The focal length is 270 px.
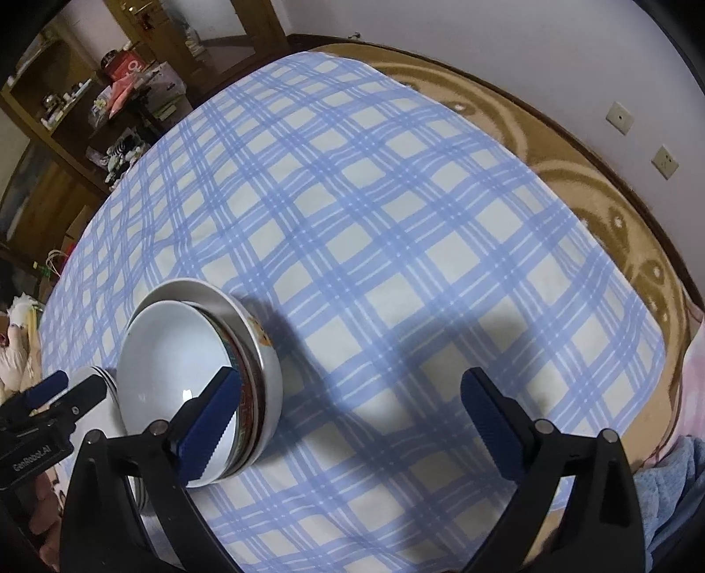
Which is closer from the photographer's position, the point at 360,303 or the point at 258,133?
the point at 360,303

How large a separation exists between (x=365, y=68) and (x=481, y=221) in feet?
0.961

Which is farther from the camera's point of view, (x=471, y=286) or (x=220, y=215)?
(x=220, y=215)

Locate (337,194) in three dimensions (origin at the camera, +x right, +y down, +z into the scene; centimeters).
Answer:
(-1.2, -8.1, 21.3)

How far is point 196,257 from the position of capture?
0.222 meters

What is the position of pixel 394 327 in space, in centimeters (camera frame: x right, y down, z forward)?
(2.7, 2.2, 17.0)

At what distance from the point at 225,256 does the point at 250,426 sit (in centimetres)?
14.9

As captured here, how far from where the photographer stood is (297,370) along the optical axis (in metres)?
0.176

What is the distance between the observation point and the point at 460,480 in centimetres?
13.7

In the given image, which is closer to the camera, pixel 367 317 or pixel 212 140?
pixel 367 317

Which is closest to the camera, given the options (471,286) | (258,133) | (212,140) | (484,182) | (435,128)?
(471,286)

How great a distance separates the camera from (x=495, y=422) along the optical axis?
7.2cm

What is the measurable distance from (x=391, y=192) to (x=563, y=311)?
16.0 cm

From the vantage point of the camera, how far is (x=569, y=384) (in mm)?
137

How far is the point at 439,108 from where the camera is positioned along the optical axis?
0.237 metres

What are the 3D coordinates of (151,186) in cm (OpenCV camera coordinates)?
(-29.4, -15.7, 29.8)

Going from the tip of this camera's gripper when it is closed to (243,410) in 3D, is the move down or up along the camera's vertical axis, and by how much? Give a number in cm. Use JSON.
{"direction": "down", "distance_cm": 2.3}

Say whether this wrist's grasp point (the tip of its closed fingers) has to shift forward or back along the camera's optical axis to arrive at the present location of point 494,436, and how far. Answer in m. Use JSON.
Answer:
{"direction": "back", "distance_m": 0.058}

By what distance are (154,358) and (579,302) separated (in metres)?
0.307

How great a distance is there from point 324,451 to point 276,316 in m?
0.102

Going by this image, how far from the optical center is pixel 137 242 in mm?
260

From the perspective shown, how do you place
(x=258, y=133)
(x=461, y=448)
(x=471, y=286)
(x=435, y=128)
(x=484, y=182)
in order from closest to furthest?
(x=461, y=448) → (x=471, y=286) → (x=484, y=182) → (x=435, y=128) → (x=258, y=133)

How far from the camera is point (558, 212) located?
0.180 meters

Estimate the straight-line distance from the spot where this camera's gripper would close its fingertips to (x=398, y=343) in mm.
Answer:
47

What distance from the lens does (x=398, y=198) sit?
0.656ft

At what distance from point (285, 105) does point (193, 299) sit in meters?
0.264

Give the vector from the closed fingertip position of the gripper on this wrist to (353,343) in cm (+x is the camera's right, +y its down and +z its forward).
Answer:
(0.0, -0.4, 4.3)
